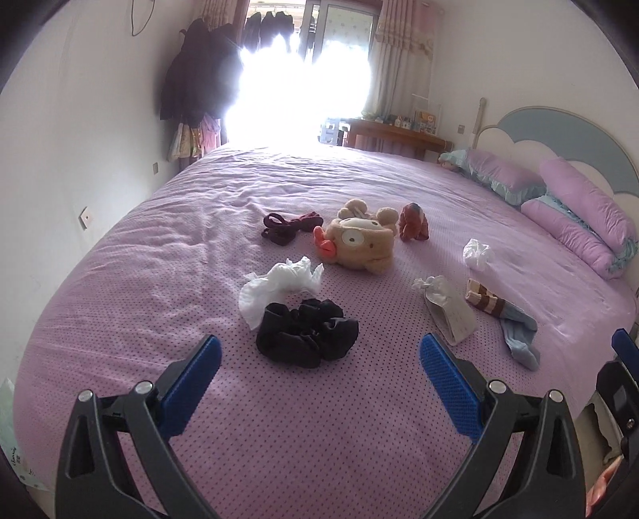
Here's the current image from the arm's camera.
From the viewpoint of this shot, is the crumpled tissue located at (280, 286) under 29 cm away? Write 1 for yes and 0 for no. 1
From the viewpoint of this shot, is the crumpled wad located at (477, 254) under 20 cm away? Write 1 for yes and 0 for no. 0
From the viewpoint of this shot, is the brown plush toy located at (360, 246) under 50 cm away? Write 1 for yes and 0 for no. 1
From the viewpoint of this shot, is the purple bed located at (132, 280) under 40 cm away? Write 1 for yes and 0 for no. 1
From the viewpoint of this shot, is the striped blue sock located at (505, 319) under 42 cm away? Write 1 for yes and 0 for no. 1
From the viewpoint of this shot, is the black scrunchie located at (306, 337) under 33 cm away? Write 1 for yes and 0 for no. 1
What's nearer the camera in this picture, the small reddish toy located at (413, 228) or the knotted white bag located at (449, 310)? knotted white bag
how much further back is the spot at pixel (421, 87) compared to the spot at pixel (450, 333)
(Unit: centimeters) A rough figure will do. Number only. 176
